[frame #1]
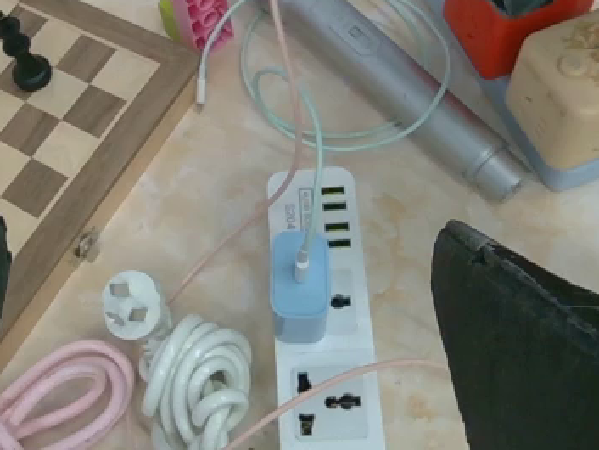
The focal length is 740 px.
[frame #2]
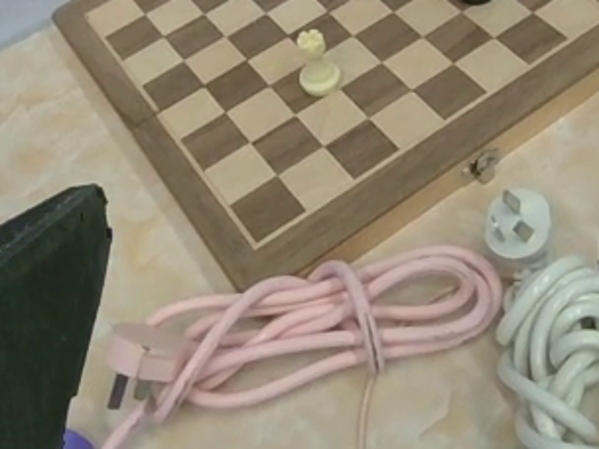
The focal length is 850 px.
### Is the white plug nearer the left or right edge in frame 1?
Left

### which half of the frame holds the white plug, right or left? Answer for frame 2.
Right

